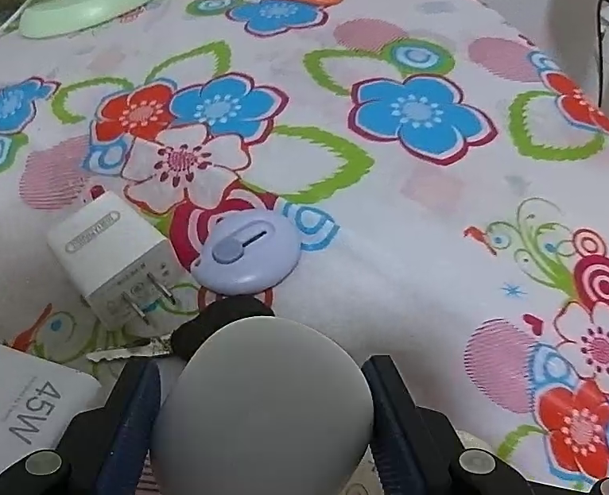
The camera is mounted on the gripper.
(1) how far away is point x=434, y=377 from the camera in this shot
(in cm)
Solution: Roughly 16 centimeters.
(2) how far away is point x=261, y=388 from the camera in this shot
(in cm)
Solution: Roughly 10 centimeters.
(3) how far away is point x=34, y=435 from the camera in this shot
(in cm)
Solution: Roughly 10 centimeters.
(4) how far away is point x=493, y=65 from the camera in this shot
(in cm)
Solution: Roughly 29 centimeters.
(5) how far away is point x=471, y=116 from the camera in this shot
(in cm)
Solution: Roughly 25 centimeters.
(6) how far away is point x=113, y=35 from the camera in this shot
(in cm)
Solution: Roughly 37 centimeters.
